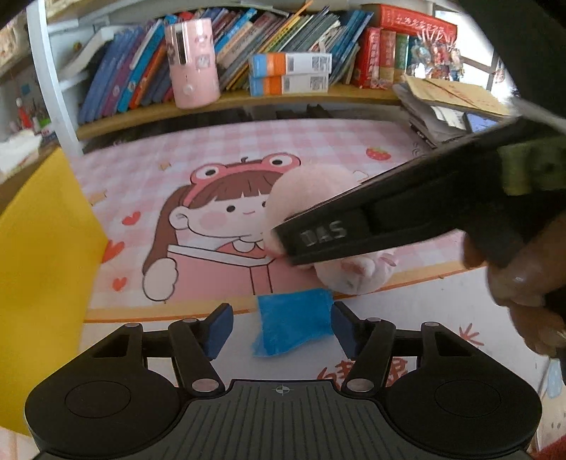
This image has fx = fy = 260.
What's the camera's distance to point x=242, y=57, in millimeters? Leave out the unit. 415
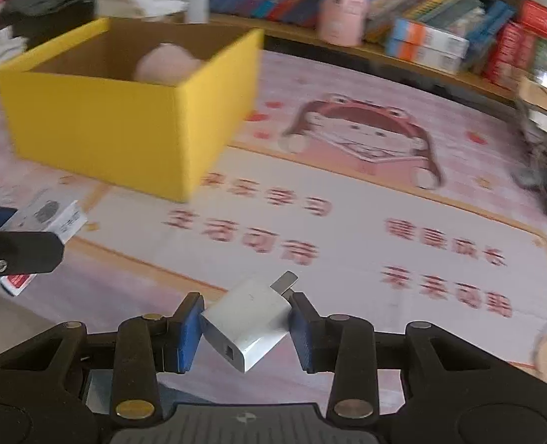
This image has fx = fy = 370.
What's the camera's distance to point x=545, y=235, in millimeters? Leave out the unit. 382
